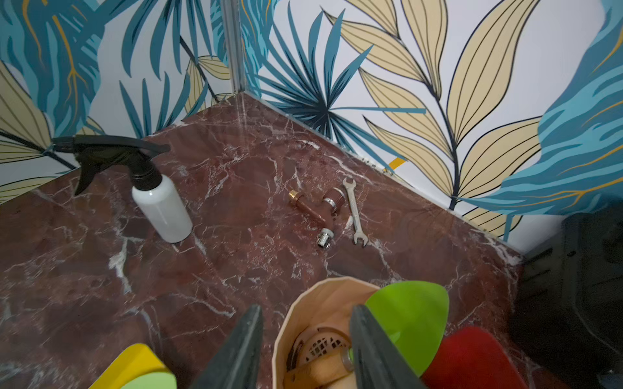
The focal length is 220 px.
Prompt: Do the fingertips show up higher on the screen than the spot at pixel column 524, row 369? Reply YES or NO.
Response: YES

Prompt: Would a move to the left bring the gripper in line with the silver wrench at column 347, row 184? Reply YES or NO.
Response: NO

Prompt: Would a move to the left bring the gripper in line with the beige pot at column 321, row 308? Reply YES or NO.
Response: NO

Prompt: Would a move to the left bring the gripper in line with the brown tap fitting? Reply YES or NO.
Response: NO

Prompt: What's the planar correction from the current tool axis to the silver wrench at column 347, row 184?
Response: 8 cm right, then 11 cm down

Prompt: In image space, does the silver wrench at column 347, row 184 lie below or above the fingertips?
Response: above

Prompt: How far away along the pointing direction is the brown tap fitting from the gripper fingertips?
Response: 28 cm

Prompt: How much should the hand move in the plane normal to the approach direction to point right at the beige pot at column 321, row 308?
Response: 2 cm right, then 16 cm down

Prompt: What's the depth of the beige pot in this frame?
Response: 27 cm

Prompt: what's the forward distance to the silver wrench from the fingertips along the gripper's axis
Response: 36 cm

